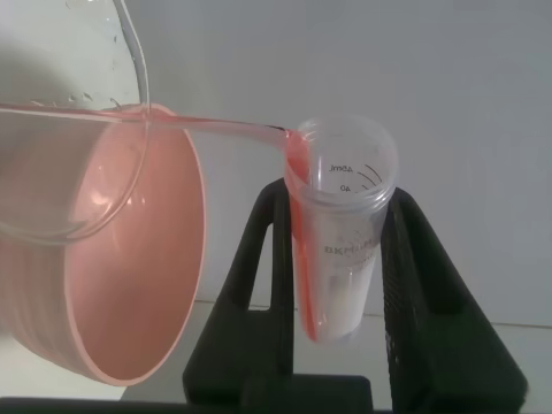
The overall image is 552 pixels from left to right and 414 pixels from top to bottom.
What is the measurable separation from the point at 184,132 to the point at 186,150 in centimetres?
1.3

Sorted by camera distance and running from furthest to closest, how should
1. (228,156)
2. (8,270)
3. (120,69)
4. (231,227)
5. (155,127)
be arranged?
(231,227) → (228,156) → (120,69) → (155,127) → (8,270)

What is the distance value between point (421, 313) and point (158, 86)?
288 millimetres

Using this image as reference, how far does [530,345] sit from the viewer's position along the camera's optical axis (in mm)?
378

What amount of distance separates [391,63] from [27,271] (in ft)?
0.829

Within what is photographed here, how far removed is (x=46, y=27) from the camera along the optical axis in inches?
8.86

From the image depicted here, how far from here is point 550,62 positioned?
0.249 m

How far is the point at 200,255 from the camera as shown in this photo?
0.273 m

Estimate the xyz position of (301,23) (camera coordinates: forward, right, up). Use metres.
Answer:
(0.267, 0.019, 0.131)

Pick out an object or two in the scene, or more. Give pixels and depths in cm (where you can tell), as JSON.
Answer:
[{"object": "tube", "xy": [334, 235]}, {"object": "pink bowl", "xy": [135, 286], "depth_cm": 26.0}]

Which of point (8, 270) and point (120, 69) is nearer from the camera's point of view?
point (8, 270)

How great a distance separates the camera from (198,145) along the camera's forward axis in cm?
32.8

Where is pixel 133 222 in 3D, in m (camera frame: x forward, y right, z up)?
(0.258, -0.095, -0.011)

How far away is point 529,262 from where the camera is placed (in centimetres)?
33.0

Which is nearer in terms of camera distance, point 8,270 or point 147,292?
point 8,270

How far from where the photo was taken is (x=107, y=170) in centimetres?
23.0

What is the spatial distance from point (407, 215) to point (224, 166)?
0.815ft

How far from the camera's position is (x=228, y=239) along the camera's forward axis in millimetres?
374
